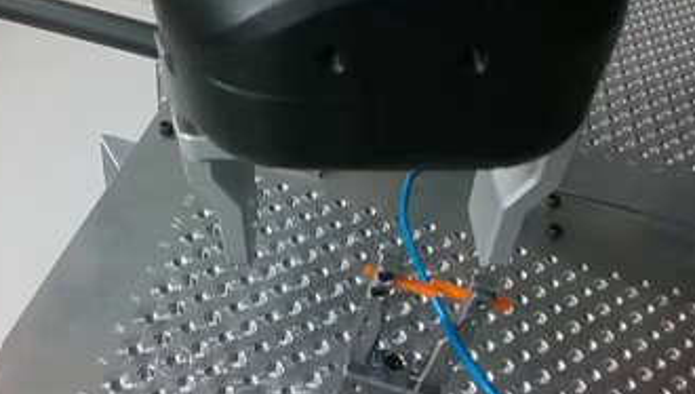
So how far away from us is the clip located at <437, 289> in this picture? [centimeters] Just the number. 16.9
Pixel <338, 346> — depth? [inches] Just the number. 13.4
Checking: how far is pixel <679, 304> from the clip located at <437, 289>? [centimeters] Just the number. 30.7
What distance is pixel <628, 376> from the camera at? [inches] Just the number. 14.3
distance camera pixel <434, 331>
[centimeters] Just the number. 36.1
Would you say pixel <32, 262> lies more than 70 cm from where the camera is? Yes.
